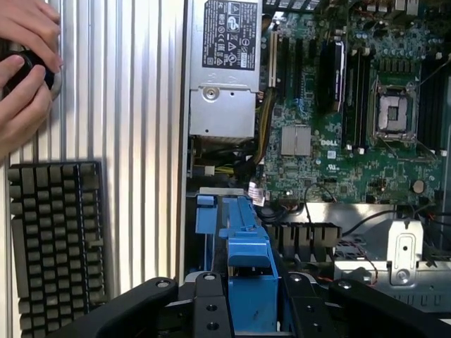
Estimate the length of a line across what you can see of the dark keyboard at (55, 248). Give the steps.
Real size ≈ 12.3 cm
Opposite edges: (14, 251), (104, 246)
Apparent size = √((104 − 14)² + (251 − 246)²) = 90 px
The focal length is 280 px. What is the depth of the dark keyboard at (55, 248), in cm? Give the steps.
Distance from the camera = focal length × real size ÷ apparent size = 280 × 12.3 ÷ 90 = 38.3 cm
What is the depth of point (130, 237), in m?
0.440
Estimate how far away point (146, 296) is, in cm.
9.2
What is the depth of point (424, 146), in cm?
40.6
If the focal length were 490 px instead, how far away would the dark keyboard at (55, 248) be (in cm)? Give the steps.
Distance from the camera = focal length × real size ÷ apparent size = 490 × 12.3 ÷ 90 = 67.0 cm
